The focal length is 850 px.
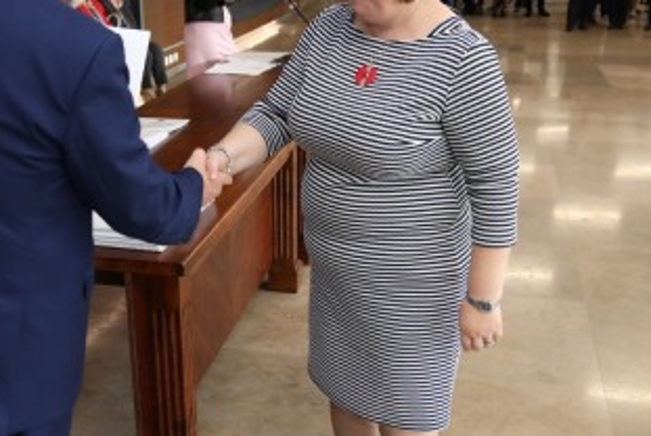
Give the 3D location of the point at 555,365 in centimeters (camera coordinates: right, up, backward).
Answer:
(78, -51, -309)

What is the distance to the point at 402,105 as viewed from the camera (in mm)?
1588

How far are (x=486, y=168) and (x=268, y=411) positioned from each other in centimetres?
140

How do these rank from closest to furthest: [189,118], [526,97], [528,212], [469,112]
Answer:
[469,112] < [189,118] < [528,212] < [526,97]

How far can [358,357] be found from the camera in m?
1.82

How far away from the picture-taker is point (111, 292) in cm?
363

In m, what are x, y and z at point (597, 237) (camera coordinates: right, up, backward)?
(1.29, -0.10, -4.33)

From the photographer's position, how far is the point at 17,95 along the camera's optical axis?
108 centimetres

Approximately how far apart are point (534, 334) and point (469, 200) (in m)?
1.76

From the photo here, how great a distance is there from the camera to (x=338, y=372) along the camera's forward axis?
74.0 inches

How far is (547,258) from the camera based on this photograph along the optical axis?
4.05 m

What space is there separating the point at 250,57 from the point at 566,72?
17.5 feet

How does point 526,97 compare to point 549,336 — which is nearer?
point 549,336

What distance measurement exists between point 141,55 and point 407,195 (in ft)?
2.46

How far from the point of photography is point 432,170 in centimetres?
166

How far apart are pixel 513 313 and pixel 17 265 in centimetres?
261

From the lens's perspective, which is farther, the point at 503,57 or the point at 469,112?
the point at 503,57

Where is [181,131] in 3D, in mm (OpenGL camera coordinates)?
(-464, 279, -2707)

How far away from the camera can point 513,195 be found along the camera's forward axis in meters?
1.63

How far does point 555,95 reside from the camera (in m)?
7.64

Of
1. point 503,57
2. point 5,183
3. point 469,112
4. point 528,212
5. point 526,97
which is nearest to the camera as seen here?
point 5,183

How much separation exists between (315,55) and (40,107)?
30.7 inches

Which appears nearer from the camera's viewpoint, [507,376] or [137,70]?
[137,70]
